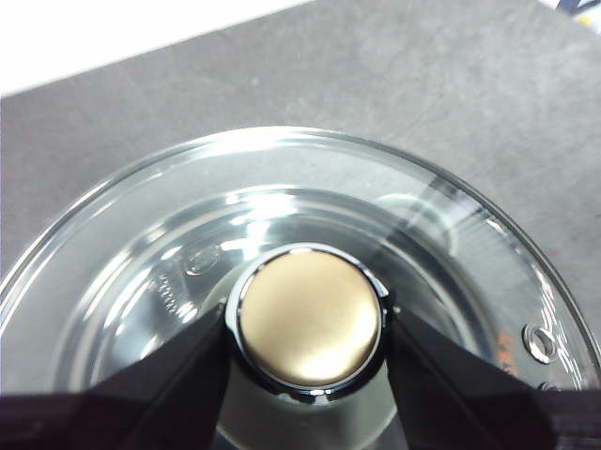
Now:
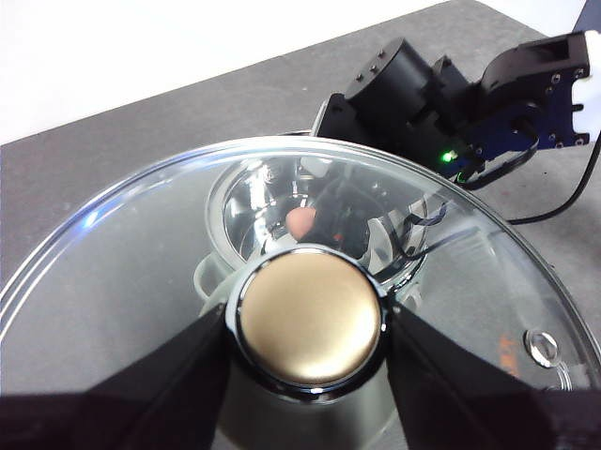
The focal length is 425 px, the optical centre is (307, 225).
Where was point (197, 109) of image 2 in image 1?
[91, 113]
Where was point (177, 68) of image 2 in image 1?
[57, 50]
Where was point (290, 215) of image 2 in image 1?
out of view
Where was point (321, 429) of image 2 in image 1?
moved
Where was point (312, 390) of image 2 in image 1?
moved
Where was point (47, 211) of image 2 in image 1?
out of view
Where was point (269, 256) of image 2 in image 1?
moved
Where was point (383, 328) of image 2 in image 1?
moved
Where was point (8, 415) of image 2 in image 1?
on the gripper
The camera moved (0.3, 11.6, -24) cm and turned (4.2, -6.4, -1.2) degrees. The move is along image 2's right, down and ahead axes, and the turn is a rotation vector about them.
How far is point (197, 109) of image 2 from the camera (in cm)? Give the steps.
In image 1: (91, 113)
Lens distortion: small
Without the rotation = (91, 113) rotated by (-4.2, 6.4, 1.2) degrees = (153, 147)
Parallax in x = 153 - 197 = -44 px
Pixels from centre = 153 - 307 = -154 px
Depth = (focal length × move right - pixels from centre × move ahead) / parallax = (425 × 0.3 - (-154) × (-24)) / (-44) = (127.5 - 3696) / (-44) = -3568.5 / (-44) = 81.1 cm
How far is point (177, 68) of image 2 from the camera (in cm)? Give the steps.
In image 1: (57, 50)
Lens distortion: small
Without the rotation = (57, 50) rotated by (-4.2, 6.4, 1.2) degrees = (126, 90)
Parallax in x = 126 - 177 = -51 px
Pixels from centre = 126 - 307 = -181 px
Depth = (focal length × move right - pixels from centre × move ahead) / parallax = (425 × 0.3 - (-181) × (-24)) / (-51) = (127.5 - 4344) / (-51) = -4216.5 / (-51) = 82.7 cm
